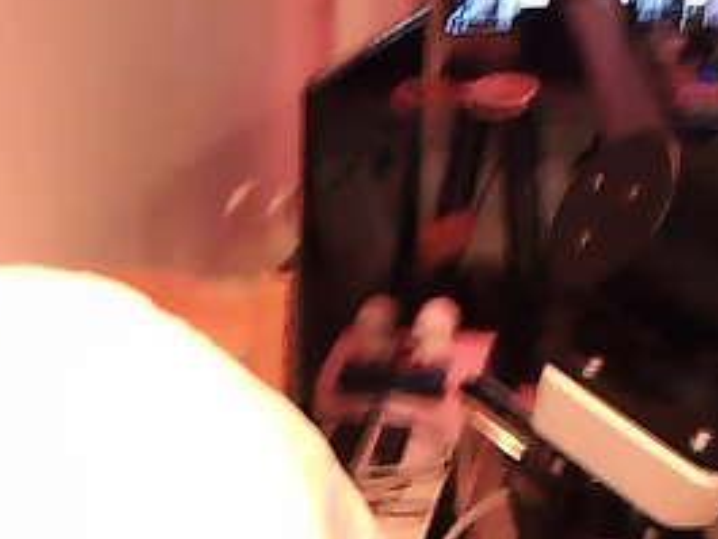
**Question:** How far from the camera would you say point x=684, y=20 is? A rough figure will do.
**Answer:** 370 centimeters

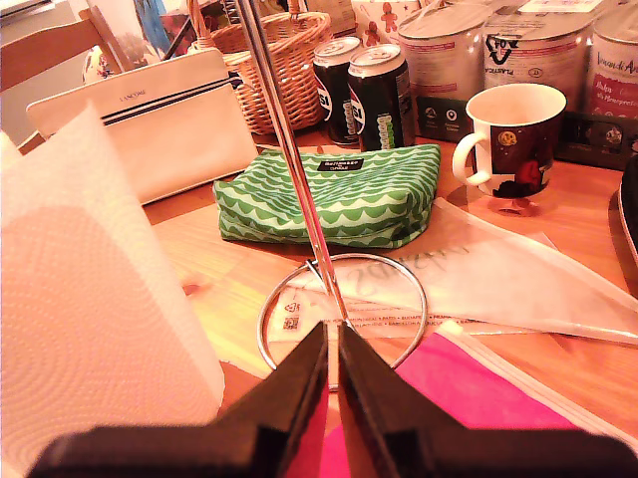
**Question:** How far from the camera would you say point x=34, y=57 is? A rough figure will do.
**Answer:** 76 centimeters

